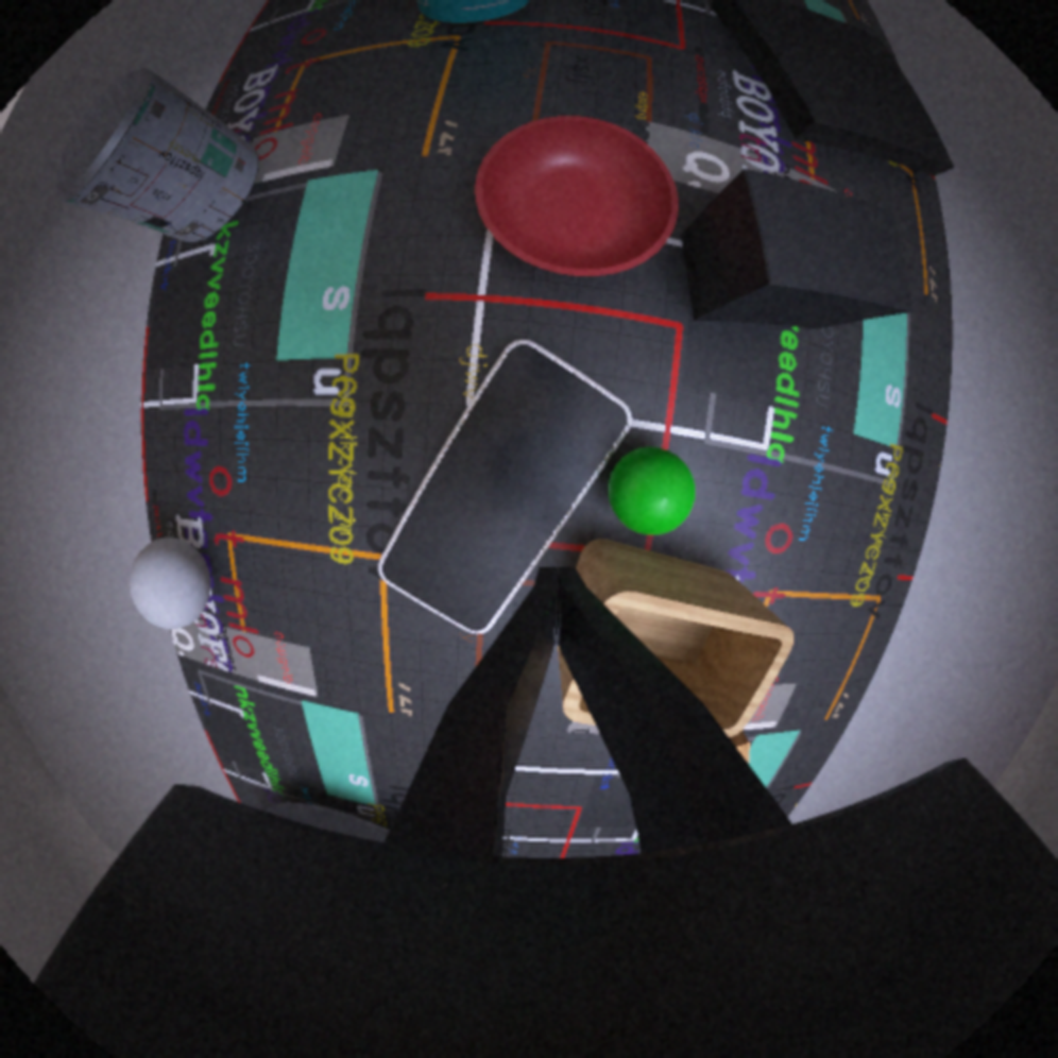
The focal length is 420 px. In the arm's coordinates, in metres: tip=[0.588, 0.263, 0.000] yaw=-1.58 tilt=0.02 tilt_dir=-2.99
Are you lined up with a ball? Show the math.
Ball: pixel (652, 490)
Going straight down, the gripper lands at: (549, 542)
Gap right in the image ≈ 0.040 m
Gap up in the image ≈ 0.033 m
Image right, in the arm's axes = (cos(yaw), sin(yaw)) = (cos(-1.58), sin(-1.58)) = (-0.009, -1.000)
Image up, in the arm's axes = (-sin(yaw), cos(yaw)) = (1.000, -0.009)
Move = gap right * image right + gap up * image up = 0.040 * (-0.009, -1.000) + 0.033 * (1.000, -0.009) = (0.033, -0.040) m
New position = tip + move = (0.588, 0.263) + (0.033, -0.040) = (0.621, 0.223) m
Length of the move = sqrt(0.033^2 + (-0.040)^2) = 0.052 m
Lined up (within 0.02 m)? 0.052 >= 0.02, so no
